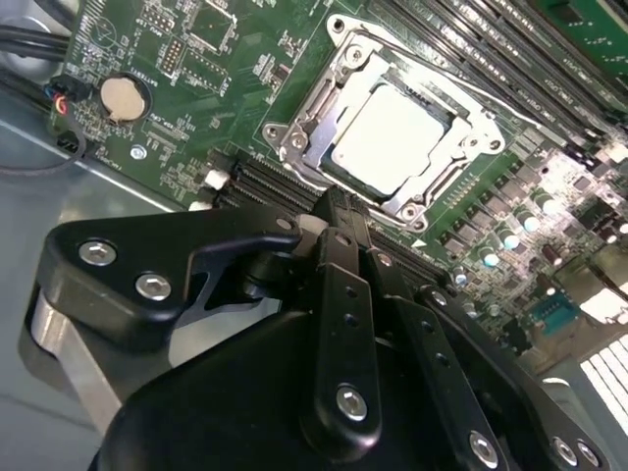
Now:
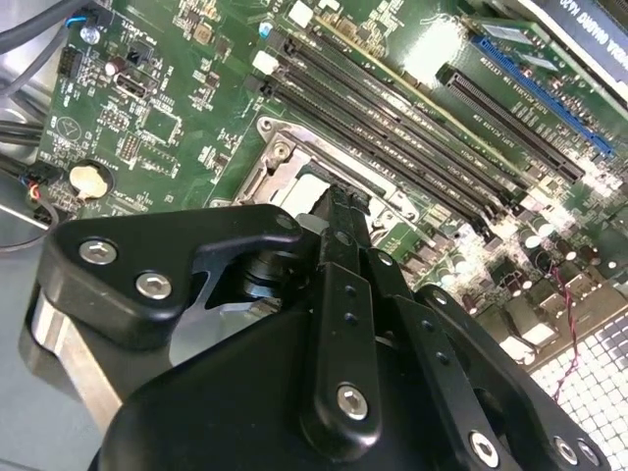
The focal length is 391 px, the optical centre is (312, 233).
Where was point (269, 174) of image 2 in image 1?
[338, 87]
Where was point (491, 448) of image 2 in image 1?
on the gripper
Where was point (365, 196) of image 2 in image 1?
[446, 117]
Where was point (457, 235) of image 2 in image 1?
[546, 169]
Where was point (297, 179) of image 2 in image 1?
[371, 93]
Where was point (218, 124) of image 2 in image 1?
[280, 24]
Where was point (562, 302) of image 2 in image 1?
out of view
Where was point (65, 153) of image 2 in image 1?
[95, 65]
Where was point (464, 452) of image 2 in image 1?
on the gripper
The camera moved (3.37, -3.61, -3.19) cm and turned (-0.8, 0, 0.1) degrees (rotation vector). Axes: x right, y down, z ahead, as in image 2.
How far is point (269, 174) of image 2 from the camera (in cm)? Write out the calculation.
In image 1: (338, 87)
Lens distortion: small
Without the rotation = (338, 87) rotated by (0.8, 0, -0.1) degrees = (338, 81)
Shift in y = 81 - 174 = -93 px
Pixels from centre = 81 - 233 = -152 px
Depth = (focal length * move down - pixels from centre * move ahead) / shift = (391 * (-3.61) - (-152) * (-3.19)) / (-93) = (-1411.51 - 484.88) / (-93) = -1896.39 / (-93) = 20.4 cm
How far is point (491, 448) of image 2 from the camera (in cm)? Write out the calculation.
In image 1: it moves with the camera, so can't triangulate
Estimated depth: about 6.5 cm
